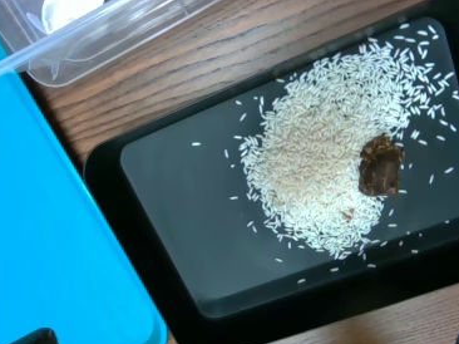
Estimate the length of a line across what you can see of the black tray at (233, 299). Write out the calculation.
Physical size ≈ 19.5 cm
Opposite edges: (275, 68), (376, 306)
Apparent size = √((376 − 275)² + (306 − 68)²) = 259 px
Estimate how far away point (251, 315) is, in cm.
34.9
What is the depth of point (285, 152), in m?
0.300
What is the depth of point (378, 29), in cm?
27.0
